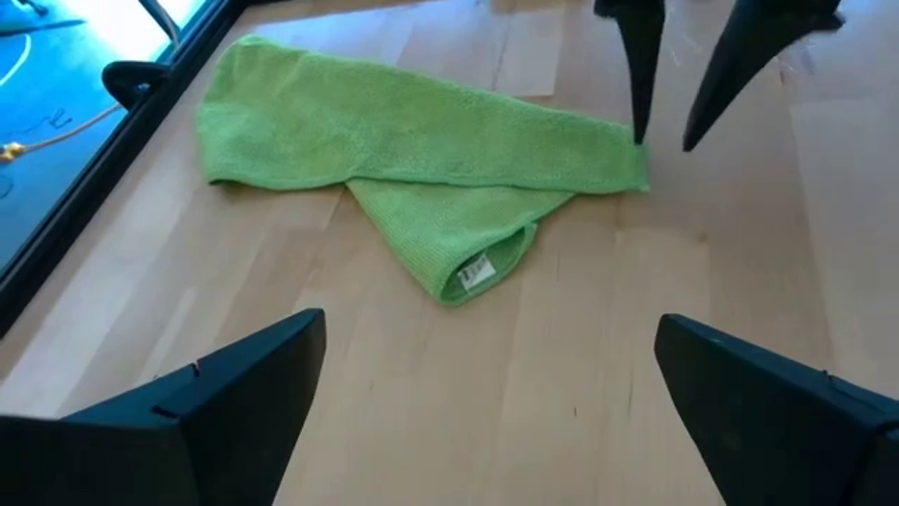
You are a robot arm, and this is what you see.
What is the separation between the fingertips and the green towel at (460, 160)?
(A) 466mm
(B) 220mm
(B)
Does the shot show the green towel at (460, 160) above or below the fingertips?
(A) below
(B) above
(B)
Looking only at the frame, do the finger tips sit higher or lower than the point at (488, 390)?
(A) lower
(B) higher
(B)
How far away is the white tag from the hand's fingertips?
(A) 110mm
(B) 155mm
(B)
